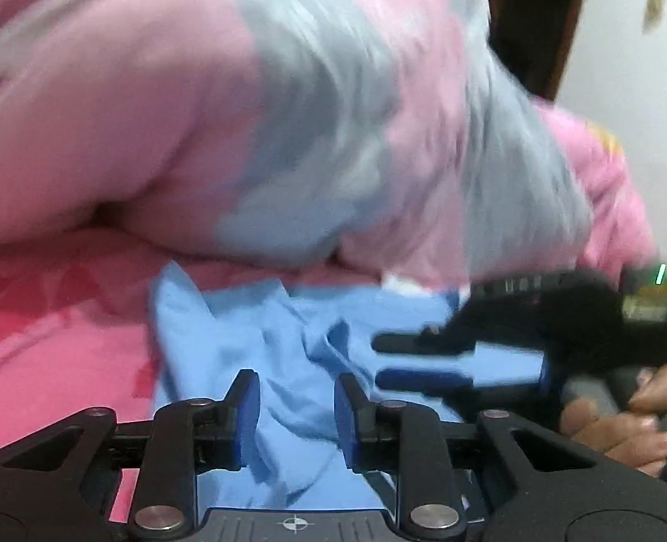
Given 1.6 m, is the point at column 620, row 167 nearer the camera than that?
=> Yes.
What's the range from the camera to the point at column 500, row 0?
=> Approximately 2.314 m.
Checking: how far is the point at column 465, row 107 from the point at column 455, row 122?
=> Approximately 0.034 m.
